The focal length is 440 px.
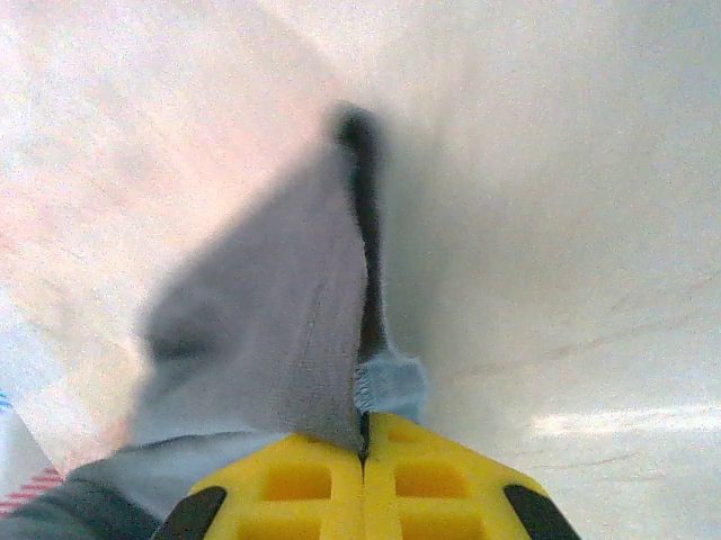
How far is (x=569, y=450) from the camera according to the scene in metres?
0.112

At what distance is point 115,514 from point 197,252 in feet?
0.569

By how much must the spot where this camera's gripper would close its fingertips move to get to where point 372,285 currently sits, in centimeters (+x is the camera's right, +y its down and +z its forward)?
(0.3, -3.1, 3.1)

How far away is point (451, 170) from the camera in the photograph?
0.327ft

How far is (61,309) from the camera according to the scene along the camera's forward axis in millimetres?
272

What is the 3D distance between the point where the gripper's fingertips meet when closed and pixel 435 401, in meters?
0.044

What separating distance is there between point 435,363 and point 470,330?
0.017m

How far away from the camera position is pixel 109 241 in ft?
0.658

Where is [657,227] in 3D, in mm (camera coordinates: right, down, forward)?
(56, -8, 82)

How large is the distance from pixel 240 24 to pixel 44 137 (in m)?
0.136

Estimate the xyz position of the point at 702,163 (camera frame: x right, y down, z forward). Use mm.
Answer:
(59, -18, 75)

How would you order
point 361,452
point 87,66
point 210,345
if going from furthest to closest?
point 210,345 → point 87,66 → point 361,452

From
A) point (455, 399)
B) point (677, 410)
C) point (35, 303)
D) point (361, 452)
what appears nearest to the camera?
point (361, 452)

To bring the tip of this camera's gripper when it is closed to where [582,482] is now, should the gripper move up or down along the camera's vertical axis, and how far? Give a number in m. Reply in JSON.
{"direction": "down", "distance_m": 0.020}

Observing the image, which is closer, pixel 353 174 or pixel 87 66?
pixel 353 174

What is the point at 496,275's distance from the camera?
4.08 inches

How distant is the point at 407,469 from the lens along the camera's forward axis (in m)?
0.070

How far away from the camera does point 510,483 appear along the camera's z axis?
6.2cm

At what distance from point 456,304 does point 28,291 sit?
0.302 meters

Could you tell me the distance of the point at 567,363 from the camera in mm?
103

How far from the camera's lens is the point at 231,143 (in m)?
0.134

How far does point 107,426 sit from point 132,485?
0.302 feet

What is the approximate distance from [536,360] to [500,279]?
0.022m

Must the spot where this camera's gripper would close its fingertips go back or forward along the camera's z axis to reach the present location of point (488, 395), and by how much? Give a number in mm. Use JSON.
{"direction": "forward", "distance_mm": 27}

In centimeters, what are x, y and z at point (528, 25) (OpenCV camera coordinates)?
(3.2, -4.5, 8.0)

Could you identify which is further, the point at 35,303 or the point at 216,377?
the point at 35,303

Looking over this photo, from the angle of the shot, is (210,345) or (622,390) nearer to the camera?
(622,390)
